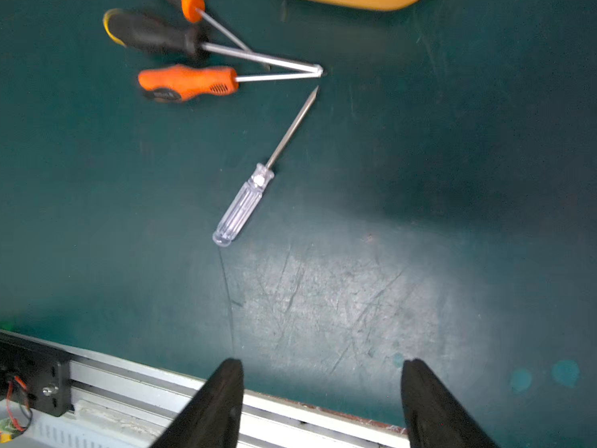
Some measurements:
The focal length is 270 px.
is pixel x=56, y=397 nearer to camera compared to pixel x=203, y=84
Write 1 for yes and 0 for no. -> 0
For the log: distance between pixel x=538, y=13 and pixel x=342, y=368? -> Approx. 28.0cm
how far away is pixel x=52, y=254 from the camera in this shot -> Approx. 30.9cm
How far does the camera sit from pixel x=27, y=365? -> Approx. 31.7cm
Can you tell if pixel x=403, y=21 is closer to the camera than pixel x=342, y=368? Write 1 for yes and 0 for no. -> 1
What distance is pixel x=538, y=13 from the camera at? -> Approx. 17.1cm
